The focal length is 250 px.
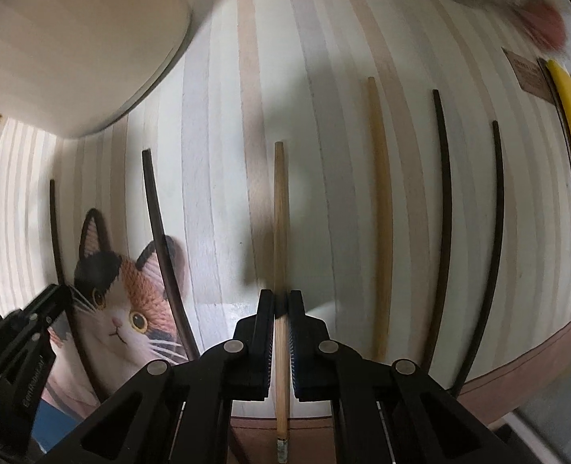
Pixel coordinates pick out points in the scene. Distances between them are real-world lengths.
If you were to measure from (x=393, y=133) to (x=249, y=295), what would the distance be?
0.12 metres

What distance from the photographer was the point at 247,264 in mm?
133

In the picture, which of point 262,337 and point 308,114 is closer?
point 262,337

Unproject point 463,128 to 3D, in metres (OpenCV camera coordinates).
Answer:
(0.116, -0.068, 0.119)

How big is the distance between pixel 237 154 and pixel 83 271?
0.494 feet

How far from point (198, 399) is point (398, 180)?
5.29 inches

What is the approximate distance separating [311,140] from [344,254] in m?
0.06

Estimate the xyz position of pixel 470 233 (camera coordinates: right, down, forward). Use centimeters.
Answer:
(11.5, 0.0, 12.2)

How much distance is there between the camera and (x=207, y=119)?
13.0 centimetres

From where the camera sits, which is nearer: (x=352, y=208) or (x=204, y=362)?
(x=204, y=362)

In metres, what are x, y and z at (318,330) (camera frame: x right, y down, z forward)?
(0.013, 0.038, 0.090)

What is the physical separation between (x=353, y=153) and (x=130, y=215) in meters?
0.14

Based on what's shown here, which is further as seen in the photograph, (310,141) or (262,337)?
(310,141)

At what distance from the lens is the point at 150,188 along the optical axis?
0.445ft

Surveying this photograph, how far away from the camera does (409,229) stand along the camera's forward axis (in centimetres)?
12.6

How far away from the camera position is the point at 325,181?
12.8cm

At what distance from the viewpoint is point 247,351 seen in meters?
0.07

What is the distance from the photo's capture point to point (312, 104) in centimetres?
12.5

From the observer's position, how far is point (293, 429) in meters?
0.14

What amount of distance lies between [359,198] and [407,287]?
5.9cm

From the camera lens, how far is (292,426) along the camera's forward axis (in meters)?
0.14
